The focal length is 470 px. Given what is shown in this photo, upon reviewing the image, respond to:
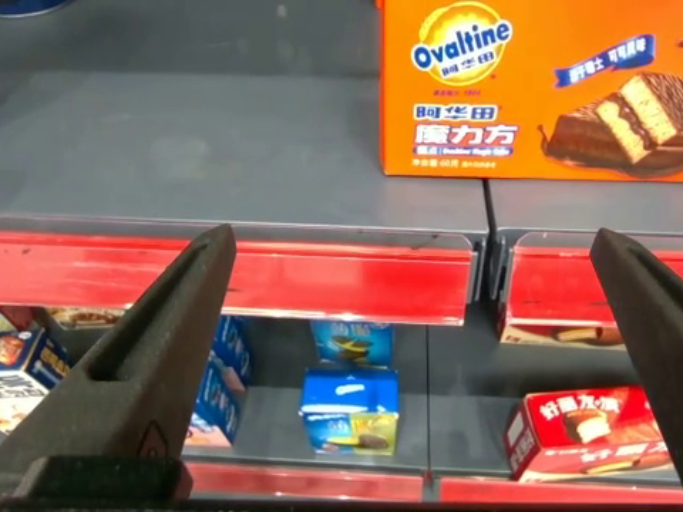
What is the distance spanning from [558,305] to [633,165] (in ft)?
0.277

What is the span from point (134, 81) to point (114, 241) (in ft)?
0.464

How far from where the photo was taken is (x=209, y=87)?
320mm

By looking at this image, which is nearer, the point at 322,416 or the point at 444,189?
the point at 444,189

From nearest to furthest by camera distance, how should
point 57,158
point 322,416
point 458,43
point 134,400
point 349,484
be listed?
point 134,400
point 458,43
point 57,158
point 322,416
point 349,484

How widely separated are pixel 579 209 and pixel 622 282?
142 mm

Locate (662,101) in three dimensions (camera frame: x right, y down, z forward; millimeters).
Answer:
(150, -72, 203)

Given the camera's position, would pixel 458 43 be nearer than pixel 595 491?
Yes

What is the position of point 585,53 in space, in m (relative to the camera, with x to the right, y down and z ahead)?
(0.106, -0.088, 0.192)

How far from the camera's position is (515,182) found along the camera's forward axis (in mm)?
245

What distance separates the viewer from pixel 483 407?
1.919 ft

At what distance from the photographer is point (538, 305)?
0.758ft

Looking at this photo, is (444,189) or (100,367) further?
(444,189)

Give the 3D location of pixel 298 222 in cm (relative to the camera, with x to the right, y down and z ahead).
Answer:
(-2.1, -1.7, 23.9)

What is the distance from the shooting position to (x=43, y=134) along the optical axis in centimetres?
30.0

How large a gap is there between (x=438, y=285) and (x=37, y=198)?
0.218 m

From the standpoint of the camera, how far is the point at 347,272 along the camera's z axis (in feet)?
0.776

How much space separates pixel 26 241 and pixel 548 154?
27.1 centimetres

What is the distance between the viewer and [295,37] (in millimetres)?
353

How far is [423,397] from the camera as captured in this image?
601mm

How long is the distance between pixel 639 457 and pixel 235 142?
513 mm

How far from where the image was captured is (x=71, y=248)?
0.816 ft

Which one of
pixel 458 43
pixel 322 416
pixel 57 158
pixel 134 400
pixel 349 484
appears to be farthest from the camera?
pixel 349 484
